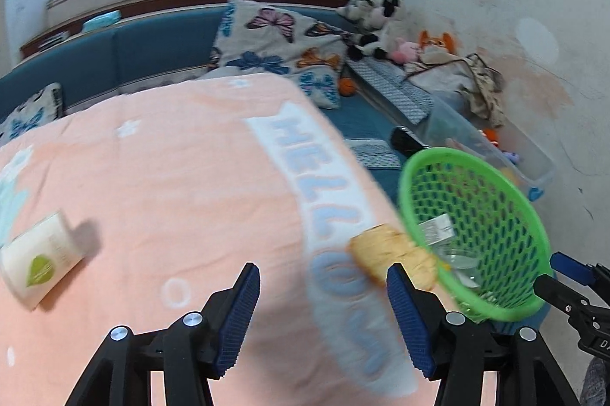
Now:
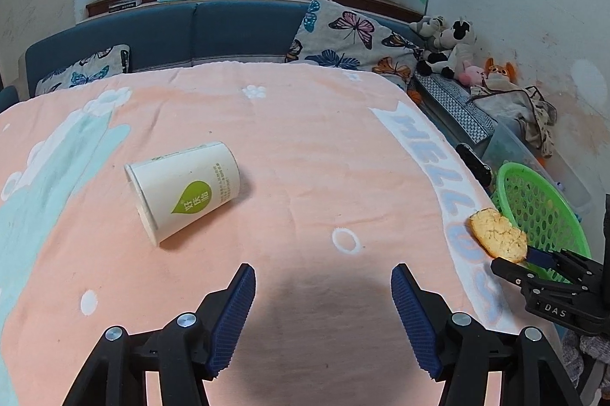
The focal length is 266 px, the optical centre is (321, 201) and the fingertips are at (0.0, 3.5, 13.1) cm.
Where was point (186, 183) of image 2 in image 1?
[31, 259]
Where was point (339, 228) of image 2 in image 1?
[171, 279]
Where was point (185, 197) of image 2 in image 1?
[33, 271]
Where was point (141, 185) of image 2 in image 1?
[5, 267]
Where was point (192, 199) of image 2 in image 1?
[39, 271]
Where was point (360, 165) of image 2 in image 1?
[210, 196]
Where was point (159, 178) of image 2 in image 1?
[15, 258]
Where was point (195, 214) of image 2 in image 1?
[48, 282]
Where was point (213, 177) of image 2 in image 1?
[50, 248]
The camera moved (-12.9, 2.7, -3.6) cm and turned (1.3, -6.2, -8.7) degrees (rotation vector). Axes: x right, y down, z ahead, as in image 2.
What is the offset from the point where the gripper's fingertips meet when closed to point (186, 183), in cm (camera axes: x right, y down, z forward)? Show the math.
In image 1: (31, 259)
Lens distortion: too large to triangulate
Depth ≈ 16.9 cm
Right of the camera ≈ -9.5 cm
Down from the camera ≈ -1.2 cm
From the fingertips = (right, down, depth) - fingertips = (-9.5, -1.2, 16.9) - (0.0, 3.5, 13.1) = (-9.5, -4.7, 3.8) cm
Between the fingers? no
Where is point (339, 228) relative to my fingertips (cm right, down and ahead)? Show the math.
In image 1: (171, 279)
Lens distortion: too large to triangulate
Depth ≈ 23.6 cm
Right of the camera = (x - centre x) × depth / focal length = (339 - 321) × 23.6 / 266 = 1.6 cm
Down from the camera = (y - centre y) × depth / focal length = (228 - 201) × 23.6 / 266 = 2.4 cm
From the fingertips = (right, down, depth) - fingertips = (1.6, 2.4, 23.6) - (0.0, 3.5, 13.1) = (1.6, -1.1, 10.5) cm
Between the fingers? no
